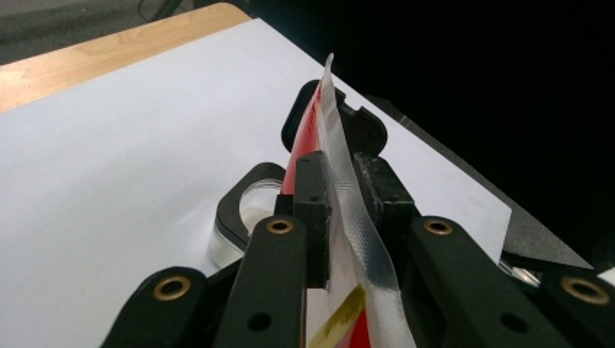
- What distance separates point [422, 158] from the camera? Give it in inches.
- Around 18.0 inches.
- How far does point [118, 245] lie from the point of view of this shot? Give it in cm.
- Around 26.5 centimeters.
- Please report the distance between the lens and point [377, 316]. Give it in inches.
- 3.0 inches or so.
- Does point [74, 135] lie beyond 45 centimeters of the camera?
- No
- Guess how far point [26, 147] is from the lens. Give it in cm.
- Roughly 28.4 centimeters from the viewpoint.
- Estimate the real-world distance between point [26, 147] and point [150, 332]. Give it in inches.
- Approximately 13.1 inches.
